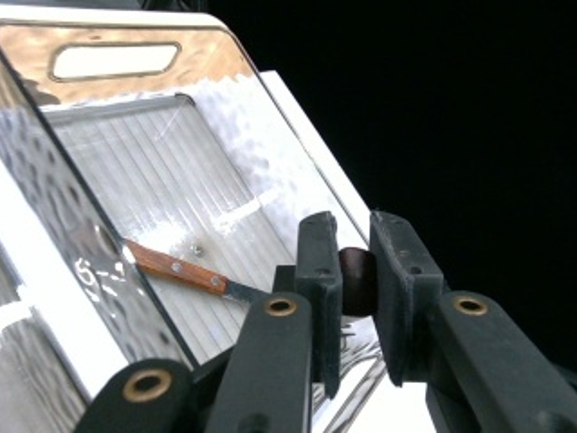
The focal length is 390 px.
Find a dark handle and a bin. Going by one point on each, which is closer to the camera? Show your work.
Dark handle: pixel (356, 280), depth ~ 9.5 cm
Bin: pixel (45, 177), depth ~ 19.5 cm
Compare the depths: 9.5 < 19.5
Answer: dark handle
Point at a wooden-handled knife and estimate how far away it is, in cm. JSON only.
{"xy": [177, 269], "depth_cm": 25.0}
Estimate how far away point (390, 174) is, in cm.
100.3
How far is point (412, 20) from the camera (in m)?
0.862
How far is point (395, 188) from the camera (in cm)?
101.3
